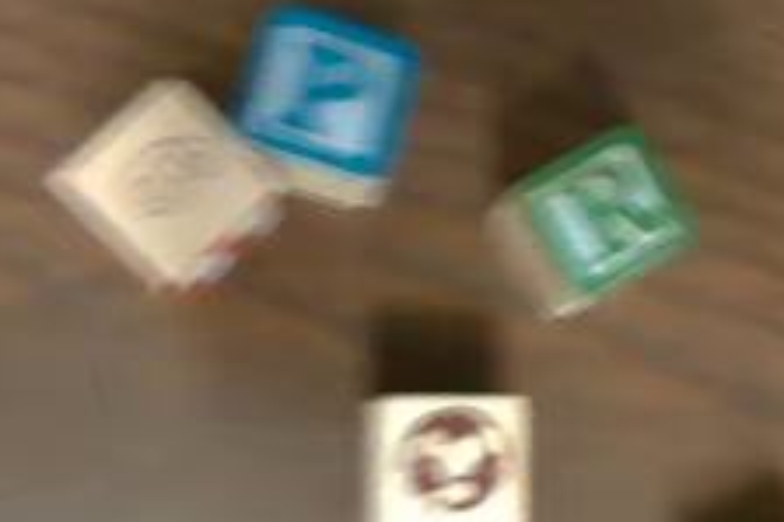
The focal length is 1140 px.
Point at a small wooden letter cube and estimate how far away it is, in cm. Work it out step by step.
Pixel: (169, 187)
Endpoints: (114, 249), (233, 130)
Apparent size = √((233 - 114)² + (249 - 130)²) = 168 px
Physical size ≈ 3.3 cm
Depth = focal length × physical size / apparent size = 1140 × 3.3 / 168 = 22.4 cm
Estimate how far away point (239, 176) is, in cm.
22.5
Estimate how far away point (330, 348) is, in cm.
25.7
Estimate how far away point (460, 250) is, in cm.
26.4
